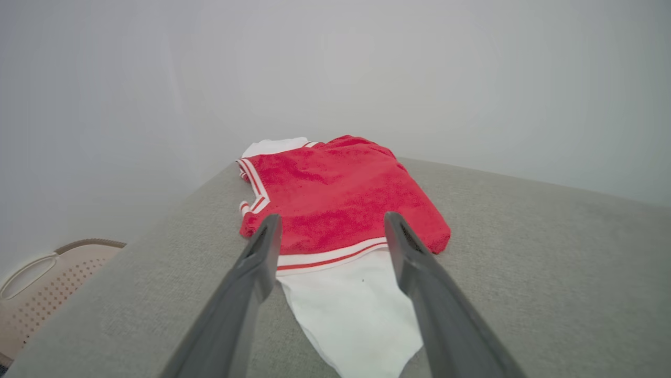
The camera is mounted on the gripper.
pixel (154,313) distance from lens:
20.4 cm
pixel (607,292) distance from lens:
21.7 cm
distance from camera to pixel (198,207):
31.3 cm
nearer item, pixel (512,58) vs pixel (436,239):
Pixel (436,239)
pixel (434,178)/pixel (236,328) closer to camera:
Pixel (236,328)
